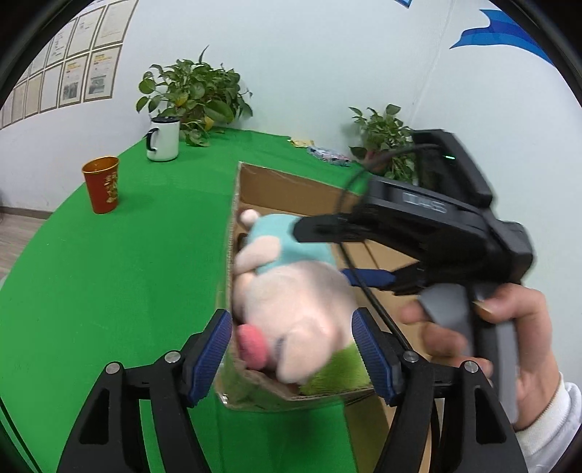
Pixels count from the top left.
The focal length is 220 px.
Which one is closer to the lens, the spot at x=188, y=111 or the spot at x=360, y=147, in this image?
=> the spot at x=188, y=111
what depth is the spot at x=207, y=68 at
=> approximately 33.6 inches
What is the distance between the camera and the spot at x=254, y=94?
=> approximately 43.1 inches
